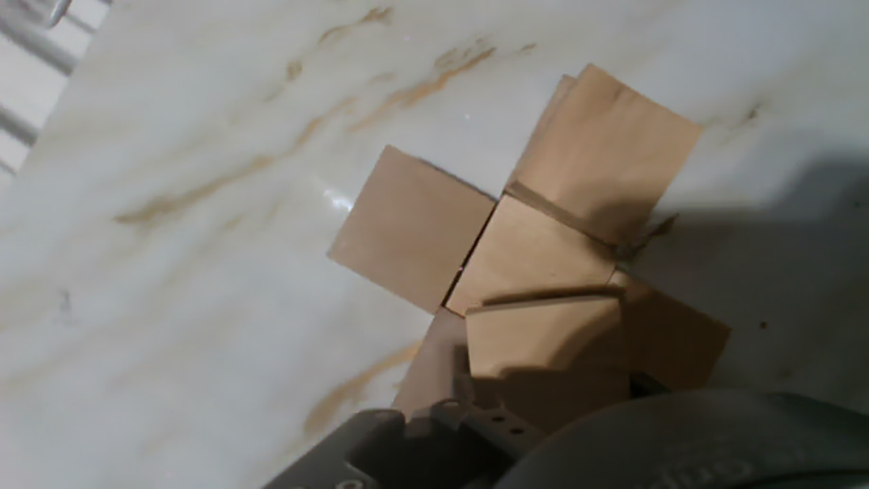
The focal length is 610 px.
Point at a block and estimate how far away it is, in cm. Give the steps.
Location: (409, 232)
Endpoints: (380, 286), (442, 172)
Span in pixels = √((442 − 380)² + (286 − 172)²) = 130 px
Real span ≈ 5.9 cm
Distance from the camera = focal length × real span ÷ span in pixels = 610 × 5.9 ÷ 130 = 27.7 cm
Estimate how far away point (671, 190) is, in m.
0.332
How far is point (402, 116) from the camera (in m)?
0.338
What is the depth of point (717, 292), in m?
0.332
